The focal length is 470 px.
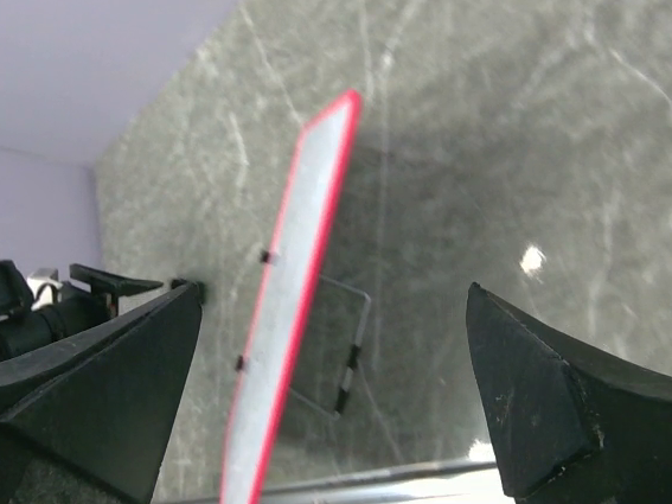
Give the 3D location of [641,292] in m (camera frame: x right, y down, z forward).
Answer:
(0.242, 0.032, 0.360)

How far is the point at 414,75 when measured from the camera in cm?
51.1

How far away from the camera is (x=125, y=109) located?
915 mm

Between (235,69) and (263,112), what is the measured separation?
0.112m

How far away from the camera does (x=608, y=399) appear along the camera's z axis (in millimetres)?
66

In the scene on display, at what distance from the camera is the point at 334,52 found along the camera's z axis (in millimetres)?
589

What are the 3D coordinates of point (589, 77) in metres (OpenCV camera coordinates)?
(0.221, -0.152, 0.394)

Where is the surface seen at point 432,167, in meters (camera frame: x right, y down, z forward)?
(0.101, -0.089, 0.488)

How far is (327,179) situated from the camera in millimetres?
319

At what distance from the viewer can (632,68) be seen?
37.3cm

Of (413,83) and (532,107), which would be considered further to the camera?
(413,83)

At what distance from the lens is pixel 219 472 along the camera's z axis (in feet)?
2.230

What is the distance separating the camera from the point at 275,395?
32.7 cm

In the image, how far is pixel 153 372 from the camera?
11.7 cm

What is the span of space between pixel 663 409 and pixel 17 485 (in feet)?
0.299

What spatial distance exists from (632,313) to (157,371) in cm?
37.3

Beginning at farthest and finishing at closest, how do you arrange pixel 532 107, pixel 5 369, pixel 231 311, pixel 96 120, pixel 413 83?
pixel 96 120
pixel 231 311
pixel 413 83
pixel 532 107
pixel 5 369

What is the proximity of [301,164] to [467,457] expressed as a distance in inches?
13.54

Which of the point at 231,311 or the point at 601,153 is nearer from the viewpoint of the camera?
the point at 601,153

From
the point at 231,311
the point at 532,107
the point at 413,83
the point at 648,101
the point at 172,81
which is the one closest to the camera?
the point at 648,101

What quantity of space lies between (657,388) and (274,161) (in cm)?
61.2

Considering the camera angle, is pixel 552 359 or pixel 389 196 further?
pixel 389 196

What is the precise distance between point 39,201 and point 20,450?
3.452 feet
